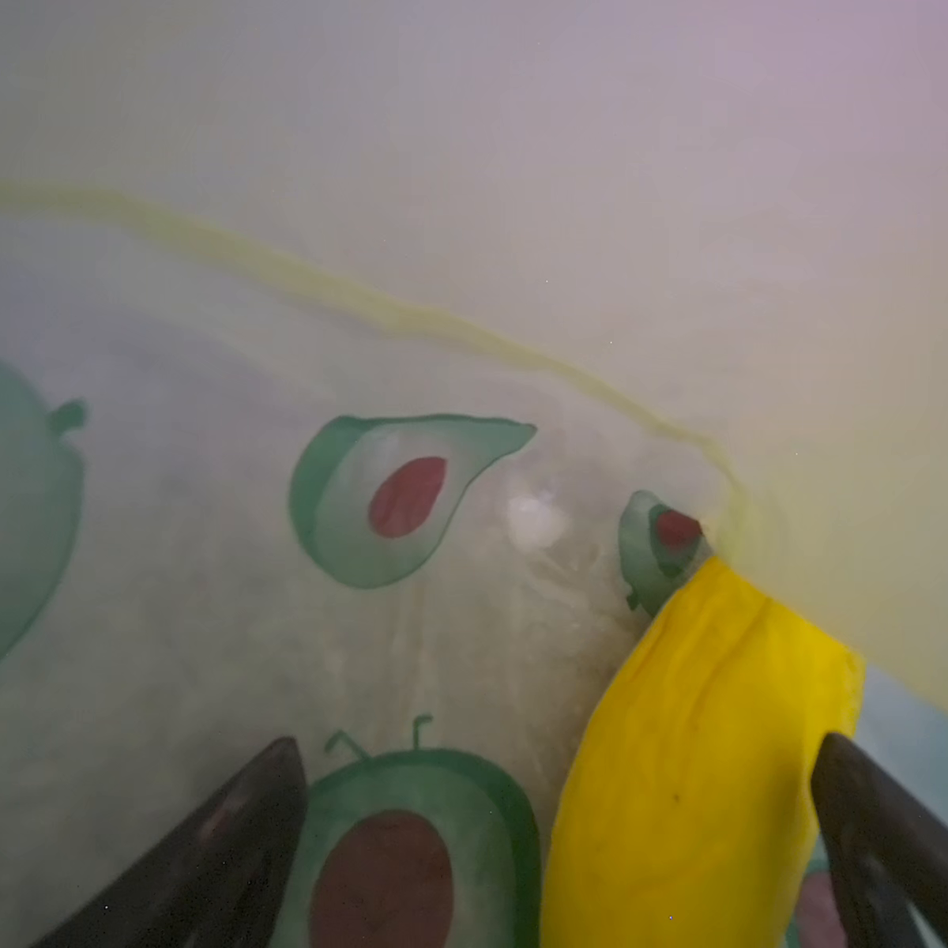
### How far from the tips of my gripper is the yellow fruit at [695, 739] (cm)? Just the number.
2.7

